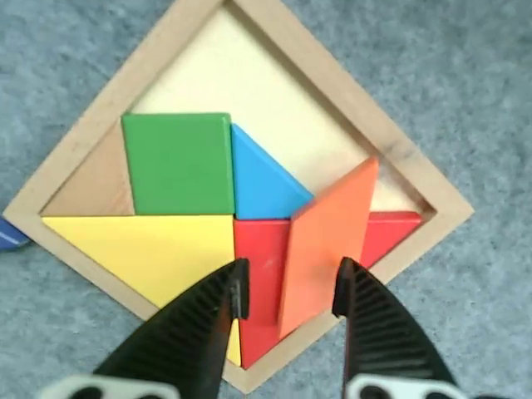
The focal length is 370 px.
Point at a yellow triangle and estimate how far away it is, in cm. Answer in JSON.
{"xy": [160, 255], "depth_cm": 13.9}
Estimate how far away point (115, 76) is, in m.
0.119
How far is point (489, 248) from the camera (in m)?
0.148
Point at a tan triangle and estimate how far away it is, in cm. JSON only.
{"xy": [96, 190], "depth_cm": 13.1}
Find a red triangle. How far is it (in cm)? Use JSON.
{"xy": [388, 228], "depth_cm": 13.5}
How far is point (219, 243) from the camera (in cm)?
13.7
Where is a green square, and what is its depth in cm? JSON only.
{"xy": [178, 151], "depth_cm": 12.5}
